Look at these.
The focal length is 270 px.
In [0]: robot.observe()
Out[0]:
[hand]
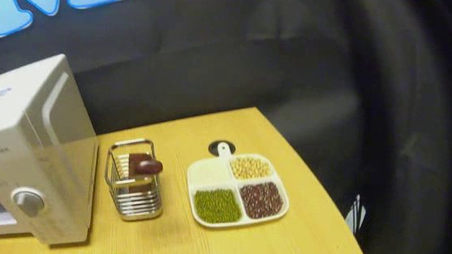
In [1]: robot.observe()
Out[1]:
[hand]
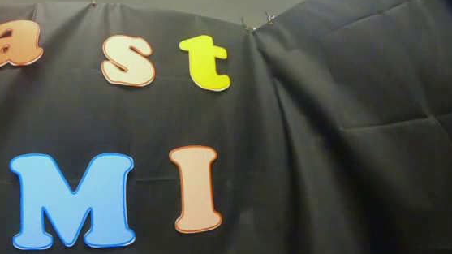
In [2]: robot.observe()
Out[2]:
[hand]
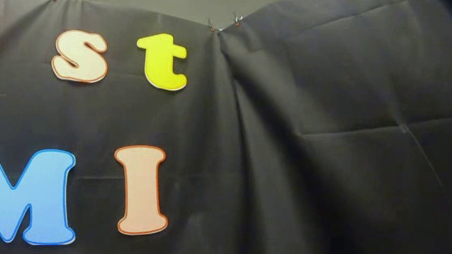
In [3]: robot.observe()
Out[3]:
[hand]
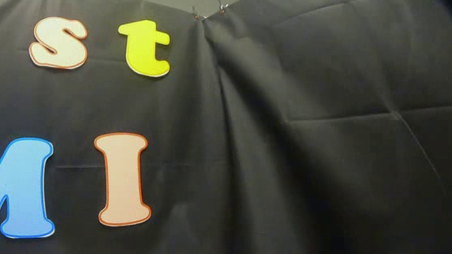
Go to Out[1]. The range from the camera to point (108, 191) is 617 millimetres.
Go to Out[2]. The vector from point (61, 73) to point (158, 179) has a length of 471 millimetres.
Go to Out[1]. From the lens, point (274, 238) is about 835 millimetres away.
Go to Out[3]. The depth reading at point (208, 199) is 807 millimetres.
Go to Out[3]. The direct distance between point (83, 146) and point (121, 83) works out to 263 millimetres.
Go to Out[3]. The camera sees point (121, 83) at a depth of 750 millimetres.
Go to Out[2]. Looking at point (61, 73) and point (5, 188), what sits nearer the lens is point (5, 188).
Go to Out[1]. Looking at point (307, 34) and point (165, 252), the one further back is point (307, 34).
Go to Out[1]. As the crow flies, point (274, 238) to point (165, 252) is 393 millimetres.
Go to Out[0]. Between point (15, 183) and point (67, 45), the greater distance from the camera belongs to point (67, 45).
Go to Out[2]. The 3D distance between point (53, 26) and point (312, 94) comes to 846 millimetres.
